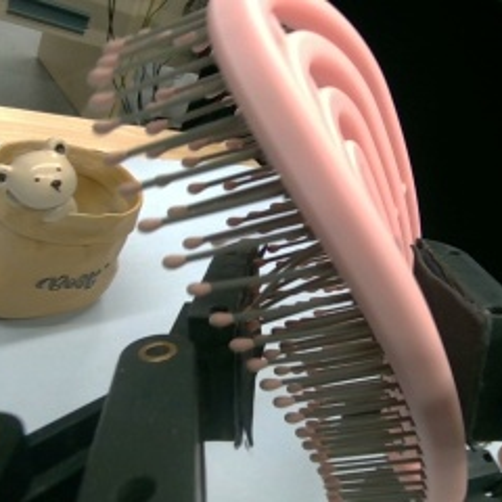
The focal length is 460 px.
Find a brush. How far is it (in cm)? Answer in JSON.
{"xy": [287, 132], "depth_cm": 5.9}
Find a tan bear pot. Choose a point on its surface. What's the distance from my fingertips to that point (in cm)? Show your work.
Where the fingertips would meet: pixel (328, 281), depth ~ 11.4 cm
Tan bear pot: pixel (34, 262), depth ~ 22.5 cm
Ahead = object depth - fingertip depth = 22.5 - 11.4 = 11.1 cm
Right of the fingertips ~ -13.7 cm
Down from the fingertips ~ -0.2 cm
Total distance = sqrt(ahead**2 + right**2 + down**2) = sqrt(11.1**2 + (-13.7)**2 + (-0.2)**2) = 17.6 cm
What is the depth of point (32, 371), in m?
0.23
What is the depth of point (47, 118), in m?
0.46
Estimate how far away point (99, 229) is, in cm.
23.5
